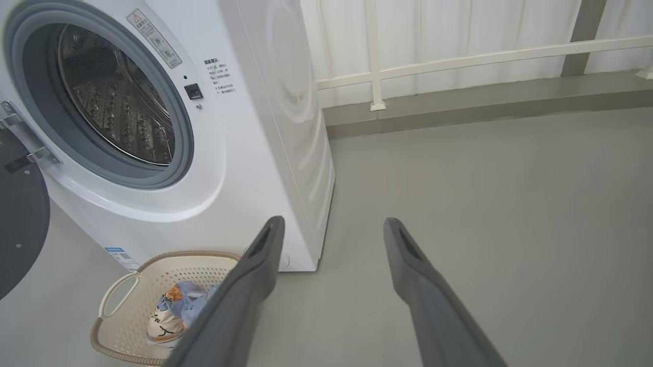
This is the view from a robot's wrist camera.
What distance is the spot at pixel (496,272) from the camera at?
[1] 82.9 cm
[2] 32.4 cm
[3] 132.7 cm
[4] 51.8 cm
4
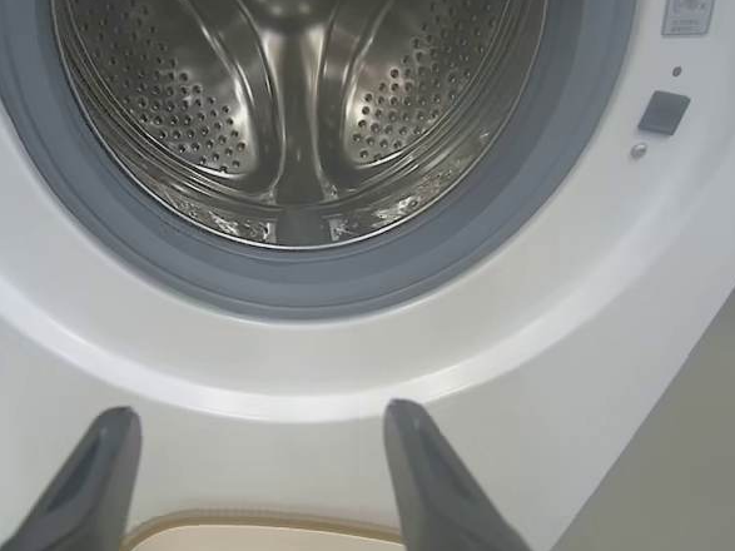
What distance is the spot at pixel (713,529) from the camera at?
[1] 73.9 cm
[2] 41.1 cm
1
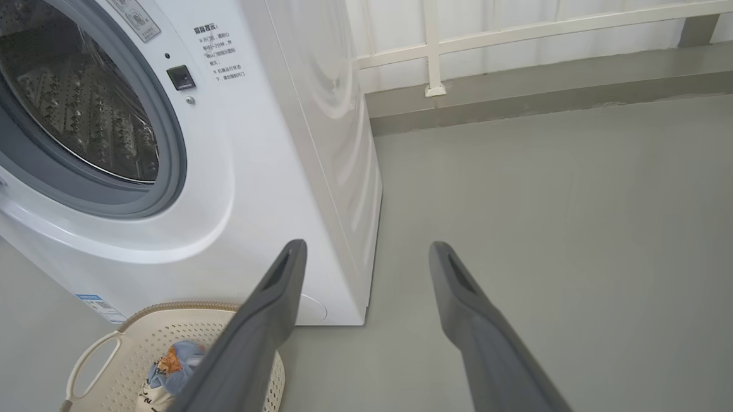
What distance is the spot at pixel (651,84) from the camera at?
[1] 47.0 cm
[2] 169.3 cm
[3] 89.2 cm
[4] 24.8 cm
3
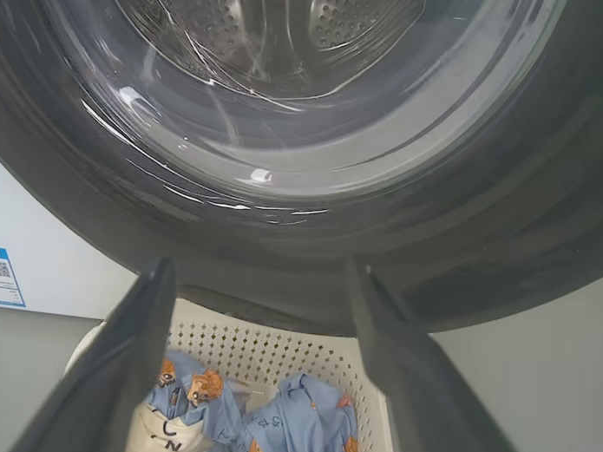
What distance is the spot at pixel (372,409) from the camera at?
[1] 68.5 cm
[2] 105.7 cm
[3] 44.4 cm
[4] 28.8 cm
3
